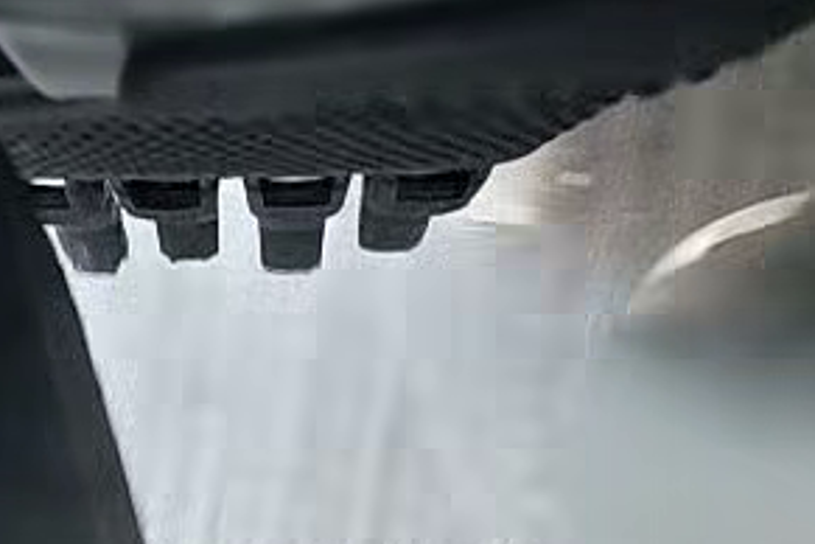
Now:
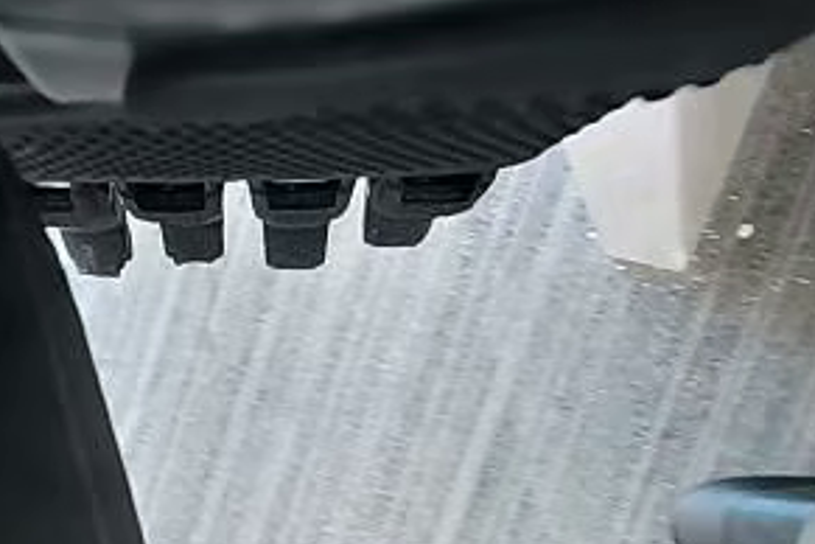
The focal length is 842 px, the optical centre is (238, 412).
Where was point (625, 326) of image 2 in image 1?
[504, 281]
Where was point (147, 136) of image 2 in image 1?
on the gripper
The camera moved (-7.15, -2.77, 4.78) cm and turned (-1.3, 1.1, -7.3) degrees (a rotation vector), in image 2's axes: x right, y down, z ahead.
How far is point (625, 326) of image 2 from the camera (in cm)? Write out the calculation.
In image 1: (504, 281)
Lens distortion: small
Without the rotation = (504, 281) rotated by (1.3, -1.1, 7.3) degrees = (503, 296)
Disparity in x = 503 - 625 = -122 px
Pixels from centre = 503 - 238 = 265 px
Depth = (focal length * move right - pixels from centre * move ahead) / disparity = (842 * (-7.15) - 265 * 4.78) / (-122) = (-6020.3 - 1266.7) / (-122) = -7287 / (-122) = 59.7 cm
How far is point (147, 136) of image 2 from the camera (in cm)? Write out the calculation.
In image 1: it moves with the camera, so can't triangulate
Depth by eye: about 7.5 cm
